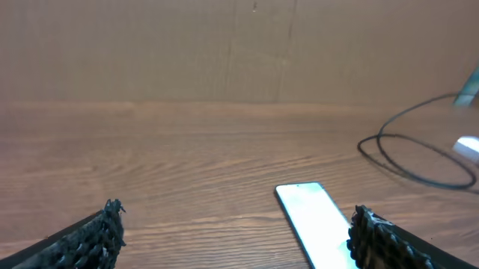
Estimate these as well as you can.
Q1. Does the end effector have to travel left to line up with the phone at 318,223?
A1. No.

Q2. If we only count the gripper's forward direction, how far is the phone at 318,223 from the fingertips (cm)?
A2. 15.7

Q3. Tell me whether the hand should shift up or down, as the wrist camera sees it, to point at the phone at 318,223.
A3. down

